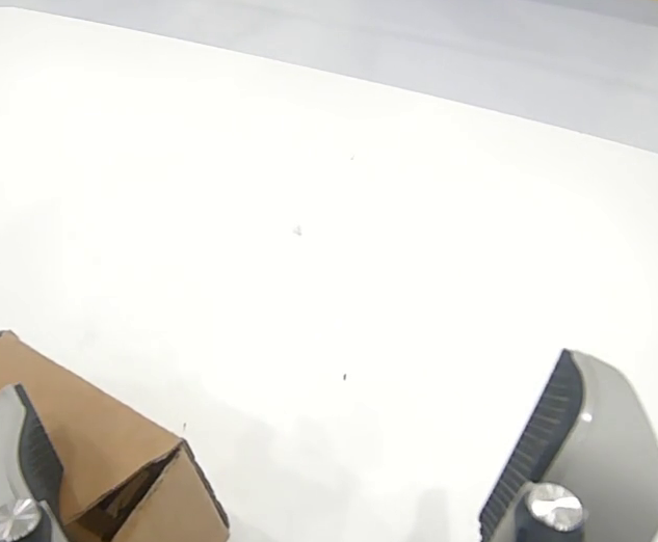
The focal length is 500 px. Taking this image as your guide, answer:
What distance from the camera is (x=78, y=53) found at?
0.482 metres

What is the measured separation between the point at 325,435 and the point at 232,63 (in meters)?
0.366

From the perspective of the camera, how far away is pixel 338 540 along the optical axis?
0.596 ft

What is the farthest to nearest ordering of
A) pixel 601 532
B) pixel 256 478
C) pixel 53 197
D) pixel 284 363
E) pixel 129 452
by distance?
pixel 53 197 → pixel 284 363 → pixel 256 478 → pixel 129 452 → pixel 601 532

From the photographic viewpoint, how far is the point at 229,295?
0.271 metres

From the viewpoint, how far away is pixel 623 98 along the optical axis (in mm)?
1883

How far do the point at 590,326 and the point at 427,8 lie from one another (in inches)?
95.88

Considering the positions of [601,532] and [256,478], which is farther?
[256,478]

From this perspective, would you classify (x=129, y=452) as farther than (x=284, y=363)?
No

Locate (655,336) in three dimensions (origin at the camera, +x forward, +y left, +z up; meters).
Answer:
(0.263, -0.165, -0.034)

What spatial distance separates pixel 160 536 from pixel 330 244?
20.4 cm

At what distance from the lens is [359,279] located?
0.927 ft

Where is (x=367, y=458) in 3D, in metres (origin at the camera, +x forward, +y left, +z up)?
(0.207, -0.020, -0.080)

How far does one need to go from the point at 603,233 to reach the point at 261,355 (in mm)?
216

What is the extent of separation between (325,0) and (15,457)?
8.840 feet

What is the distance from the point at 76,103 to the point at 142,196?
0.506ft

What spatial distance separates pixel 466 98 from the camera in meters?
1.872

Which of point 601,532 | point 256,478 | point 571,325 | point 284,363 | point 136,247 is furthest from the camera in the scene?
point 136,247

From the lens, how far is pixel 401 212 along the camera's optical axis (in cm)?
32.5

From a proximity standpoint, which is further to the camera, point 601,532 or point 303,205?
point 303,205

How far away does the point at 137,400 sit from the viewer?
221 millimetres

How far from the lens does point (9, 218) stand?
0.311m

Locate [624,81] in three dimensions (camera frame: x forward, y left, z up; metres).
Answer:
(1.959, -1.037, 0.650)
